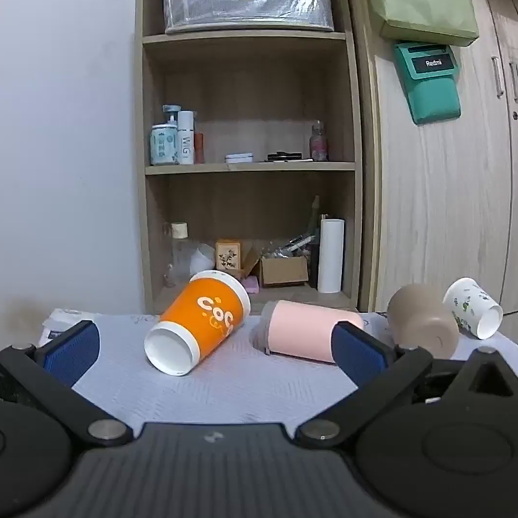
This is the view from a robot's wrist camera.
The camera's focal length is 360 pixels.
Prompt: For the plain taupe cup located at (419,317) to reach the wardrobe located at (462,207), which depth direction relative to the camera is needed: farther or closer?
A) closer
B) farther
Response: B

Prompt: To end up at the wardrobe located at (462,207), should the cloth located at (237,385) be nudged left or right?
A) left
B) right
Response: B

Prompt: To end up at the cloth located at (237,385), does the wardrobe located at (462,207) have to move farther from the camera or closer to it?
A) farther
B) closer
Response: B

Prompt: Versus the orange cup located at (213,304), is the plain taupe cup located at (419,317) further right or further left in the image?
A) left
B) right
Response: B

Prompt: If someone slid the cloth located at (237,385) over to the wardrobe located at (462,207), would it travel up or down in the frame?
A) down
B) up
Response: B

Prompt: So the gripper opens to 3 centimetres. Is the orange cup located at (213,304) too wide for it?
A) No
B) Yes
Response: B

